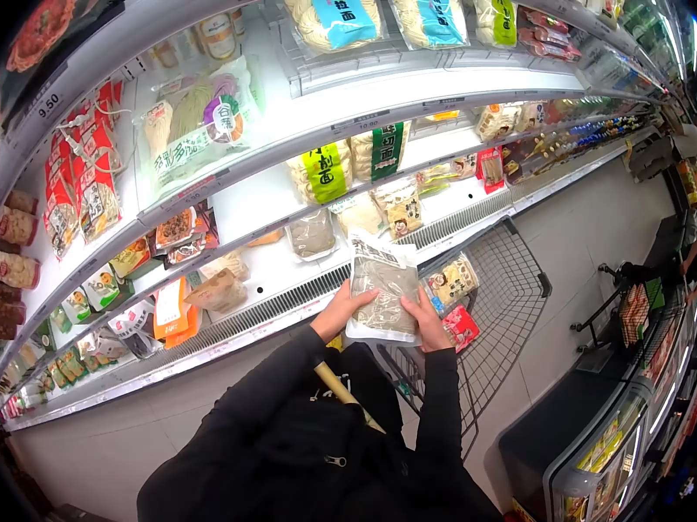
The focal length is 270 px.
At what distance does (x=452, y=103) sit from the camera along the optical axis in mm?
401

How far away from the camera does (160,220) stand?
345 mm

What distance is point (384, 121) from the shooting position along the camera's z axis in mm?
388

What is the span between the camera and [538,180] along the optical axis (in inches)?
44.07

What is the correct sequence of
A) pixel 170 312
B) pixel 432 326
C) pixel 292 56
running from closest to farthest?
pixel 292 56 < pixel 432 326 < pixel 170 312

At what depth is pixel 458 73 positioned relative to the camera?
0.398m

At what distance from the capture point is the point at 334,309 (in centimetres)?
43.9

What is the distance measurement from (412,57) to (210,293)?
85.3cm

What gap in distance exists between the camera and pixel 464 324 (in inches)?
39.69

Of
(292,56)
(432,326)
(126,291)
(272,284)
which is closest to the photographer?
(292,56)

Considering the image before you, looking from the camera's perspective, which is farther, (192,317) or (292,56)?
(192,317)

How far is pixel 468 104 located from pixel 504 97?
0.357 ft

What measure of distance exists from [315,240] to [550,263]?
1.401m

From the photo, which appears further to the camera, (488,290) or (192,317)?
(488,290)

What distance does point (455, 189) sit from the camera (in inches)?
43.06

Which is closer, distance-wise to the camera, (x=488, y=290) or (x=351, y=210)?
(x=351, y=210)

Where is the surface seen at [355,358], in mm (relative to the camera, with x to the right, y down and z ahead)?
(20, 322, 842)

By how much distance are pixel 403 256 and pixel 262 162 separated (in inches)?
14.50

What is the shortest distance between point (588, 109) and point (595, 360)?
67.60 inches

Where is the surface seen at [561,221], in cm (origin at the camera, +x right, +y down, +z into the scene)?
(131.4, -24.6, 125.9)

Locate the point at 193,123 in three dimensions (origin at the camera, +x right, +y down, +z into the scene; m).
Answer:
(-0.230, -0.201, 0.306)

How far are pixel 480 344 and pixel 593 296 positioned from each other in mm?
1655

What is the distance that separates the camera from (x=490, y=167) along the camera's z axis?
1045mm
